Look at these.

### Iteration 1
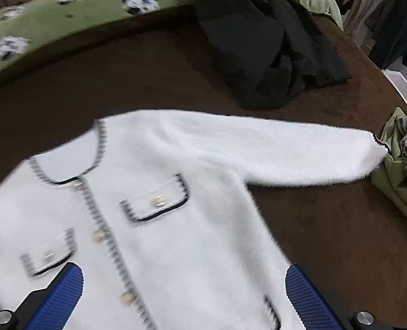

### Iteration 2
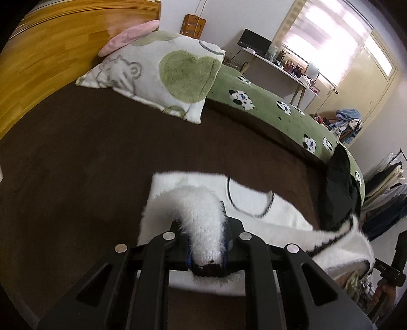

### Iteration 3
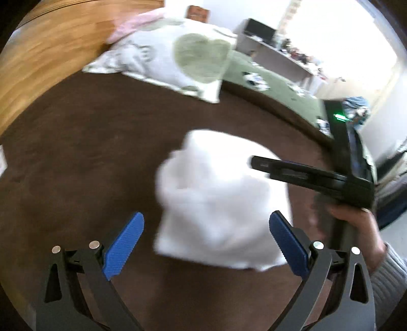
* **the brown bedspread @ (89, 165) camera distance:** 27.5 centimetres
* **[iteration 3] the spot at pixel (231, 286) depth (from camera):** 22.2 centimetres
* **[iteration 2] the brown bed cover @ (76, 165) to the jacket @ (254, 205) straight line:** 51.2 centimetres
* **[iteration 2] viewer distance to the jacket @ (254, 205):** 42.9 centimetres
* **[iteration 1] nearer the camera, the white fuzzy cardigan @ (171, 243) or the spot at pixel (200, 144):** the white fuzzy cardigan @ (171, 243)
